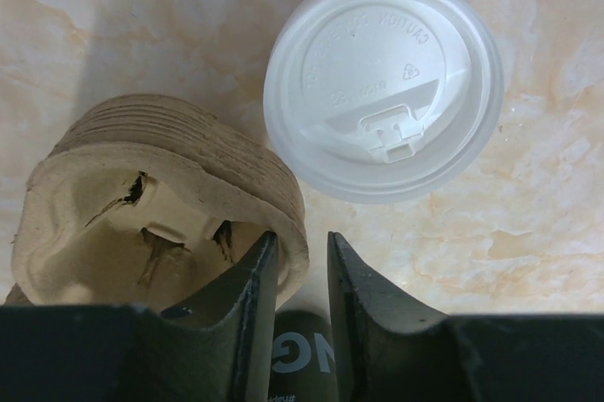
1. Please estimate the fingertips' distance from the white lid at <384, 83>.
0.069 m
